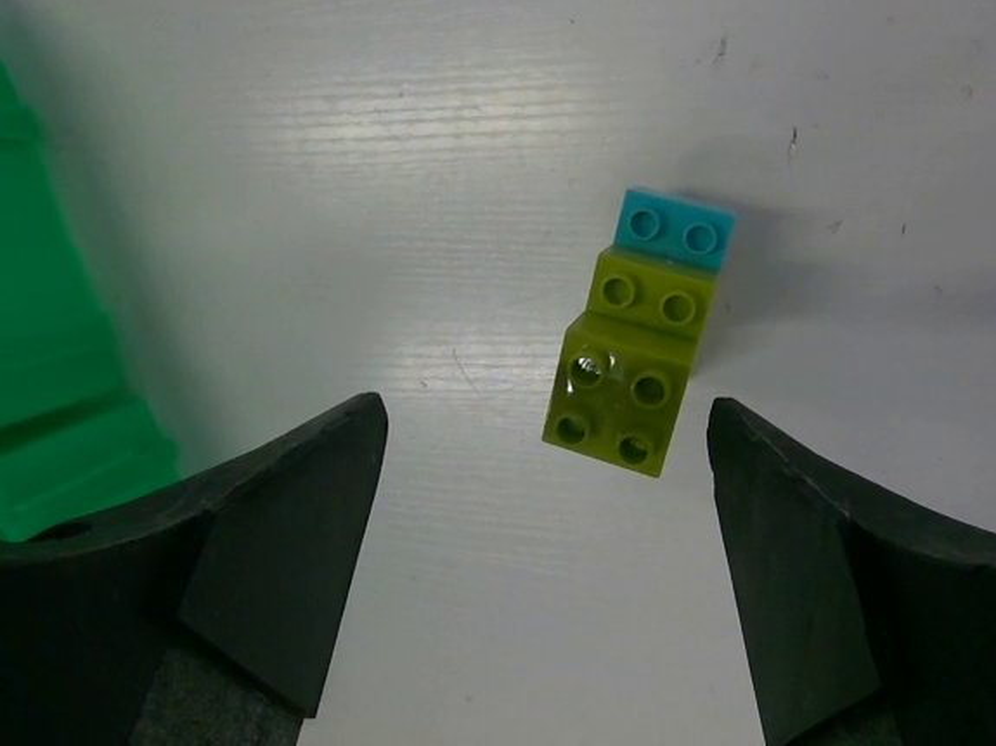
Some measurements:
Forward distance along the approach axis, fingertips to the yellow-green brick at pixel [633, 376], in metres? Around 0.013 metres forward.
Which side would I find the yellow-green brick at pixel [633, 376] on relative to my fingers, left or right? The answer is right.
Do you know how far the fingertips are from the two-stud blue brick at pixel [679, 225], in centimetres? I estimate 7.0 centimetres.
